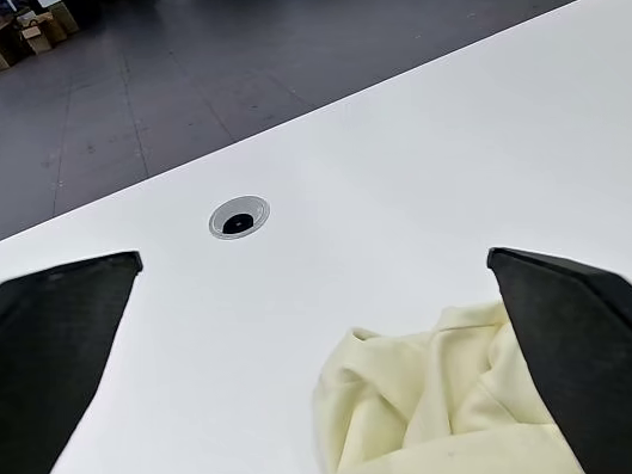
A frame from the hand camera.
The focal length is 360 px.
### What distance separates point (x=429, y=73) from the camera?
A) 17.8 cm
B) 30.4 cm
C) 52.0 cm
C

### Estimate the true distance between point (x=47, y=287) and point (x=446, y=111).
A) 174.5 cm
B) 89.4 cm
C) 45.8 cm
C

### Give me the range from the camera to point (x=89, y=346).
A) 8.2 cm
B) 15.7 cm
A

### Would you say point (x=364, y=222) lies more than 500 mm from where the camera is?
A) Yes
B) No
B

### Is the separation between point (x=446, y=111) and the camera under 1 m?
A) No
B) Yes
B

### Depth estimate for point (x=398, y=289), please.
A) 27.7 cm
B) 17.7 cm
A

